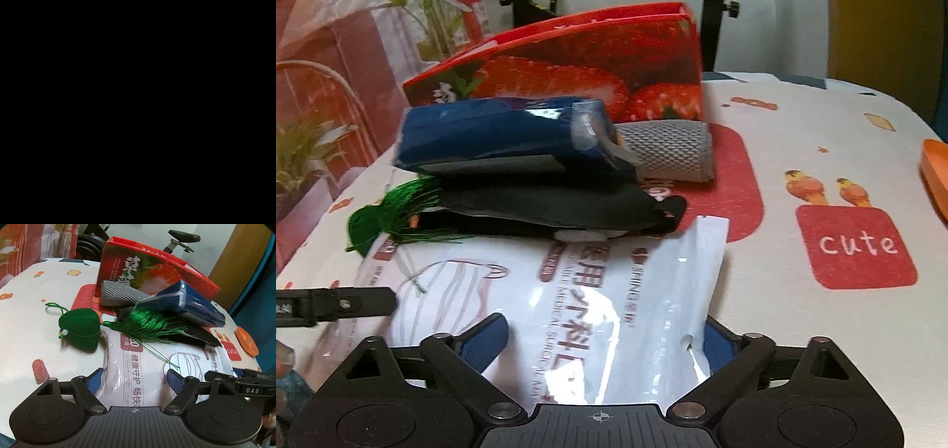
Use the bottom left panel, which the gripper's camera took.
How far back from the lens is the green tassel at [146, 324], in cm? Around 16.3 centimeters
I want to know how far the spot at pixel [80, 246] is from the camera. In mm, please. Around 663 millimeters
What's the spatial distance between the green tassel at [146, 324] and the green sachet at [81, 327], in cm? Around 8.1 centimeters
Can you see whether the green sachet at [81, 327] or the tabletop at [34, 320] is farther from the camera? The tabletop
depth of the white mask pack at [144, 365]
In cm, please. Around 14.7 centimeters
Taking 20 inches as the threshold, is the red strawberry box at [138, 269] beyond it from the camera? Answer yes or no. No
